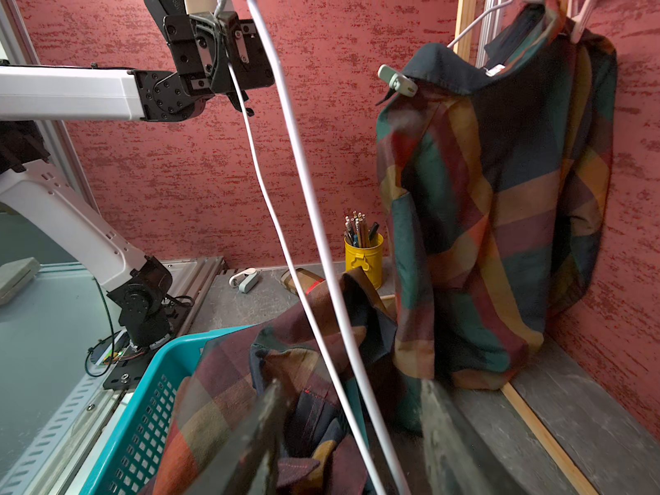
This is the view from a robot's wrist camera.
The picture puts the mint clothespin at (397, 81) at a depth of 11.6 in.
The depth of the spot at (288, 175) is 29.8 in.
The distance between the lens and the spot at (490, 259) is 17.0 in.
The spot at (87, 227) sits 17.5 in from the camera.
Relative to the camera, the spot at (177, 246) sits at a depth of 32.7 in.
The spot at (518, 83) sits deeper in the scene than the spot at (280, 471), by 5.5 in.
